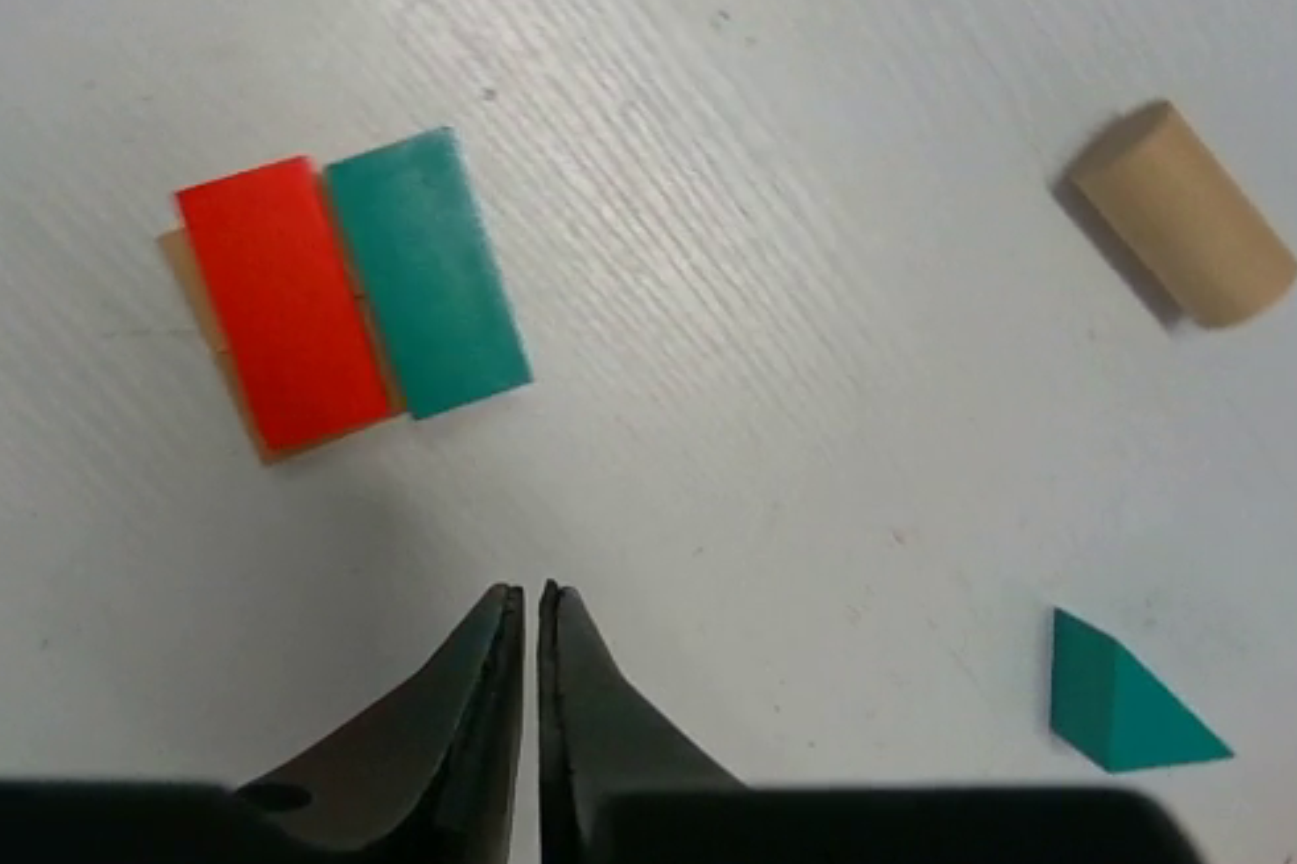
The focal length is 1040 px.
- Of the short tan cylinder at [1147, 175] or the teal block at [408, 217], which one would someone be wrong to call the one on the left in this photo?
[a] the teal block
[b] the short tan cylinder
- b
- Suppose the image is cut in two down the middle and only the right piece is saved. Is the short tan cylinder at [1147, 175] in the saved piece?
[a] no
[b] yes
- b
